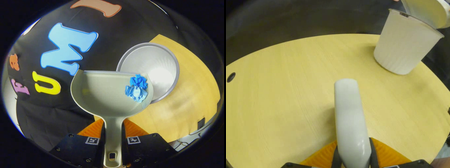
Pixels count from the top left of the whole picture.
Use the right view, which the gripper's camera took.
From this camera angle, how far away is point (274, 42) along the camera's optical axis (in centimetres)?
38.2

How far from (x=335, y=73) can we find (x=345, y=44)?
0.696ft

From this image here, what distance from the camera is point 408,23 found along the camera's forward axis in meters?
0.189

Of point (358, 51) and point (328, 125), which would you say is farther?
point (358, 51)

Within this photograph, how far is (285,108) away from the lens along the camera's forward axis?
23.4 cm

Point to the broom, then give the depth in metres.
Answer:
(350, 121), 0.118 metres

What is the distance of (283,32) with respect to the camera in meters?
0.367

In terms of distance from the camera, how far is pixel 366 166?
81mm

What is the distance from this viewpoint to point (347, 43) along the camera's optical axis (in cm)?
45.7

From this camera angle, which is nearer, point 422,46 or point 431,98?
point 422,46

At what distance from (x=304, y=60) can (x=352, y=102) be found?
0.285 m

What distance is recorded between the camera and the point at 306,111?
23.8 centimetres

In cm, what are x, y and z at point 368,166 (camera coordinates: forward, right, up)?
(8.2, 3.1, -10.9)

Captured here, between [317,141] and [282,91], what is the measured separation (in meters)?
0.175

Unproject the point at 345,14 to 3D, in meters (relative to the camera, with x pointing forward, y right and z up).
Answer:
(0.401, 0.016, 0.384)

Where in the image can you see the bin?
(403, 47)

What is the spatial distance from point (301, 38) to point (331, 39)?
0.485 feet

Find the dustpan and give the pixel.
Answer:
(422, 6)

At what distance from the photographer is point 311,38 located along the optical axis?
453mm

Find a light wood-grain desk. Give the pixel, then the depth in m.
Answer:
(275,98), 0.247 m
